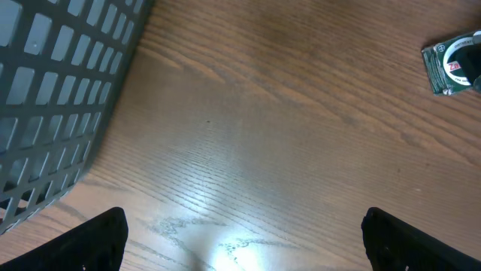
What is the distance between the camera and the green Zam-Buk box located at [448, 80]?
(1) 3.7 centimetres (2) 28.7 centimetres (3) 14.5 centimetres (4) 7.3 centimetres
2
Which way is the green Zam-Buk box from the fingertips, left or right, and how far?
(1) right: 24.5 centimetres (2) left: 24.5 centimetres
1
Teleop check: in the wrist view, should I jog up or down to line up with the green Zam-Buk box, and how far?
up: 0.5 centimetres
